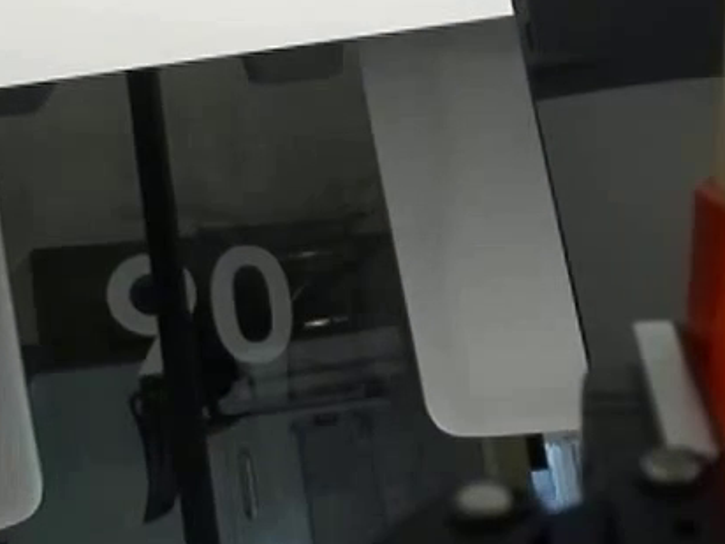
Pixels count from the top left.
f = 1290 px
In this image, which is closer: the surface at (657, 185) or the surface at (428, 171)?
Should be the surface at (657, 185).
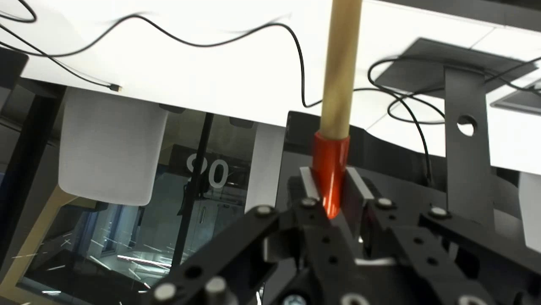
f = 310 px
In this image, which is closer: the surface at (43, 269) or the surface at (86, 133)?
Should be the surface at (86, 133).
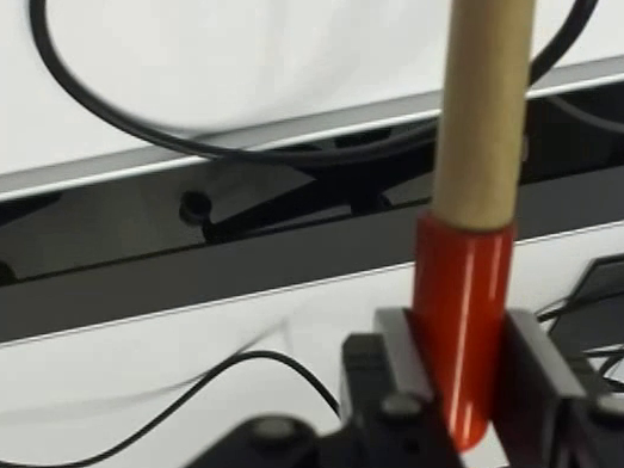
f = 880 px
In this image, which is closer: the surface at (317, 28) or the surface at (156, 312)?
Should be the surface at (317, 28).
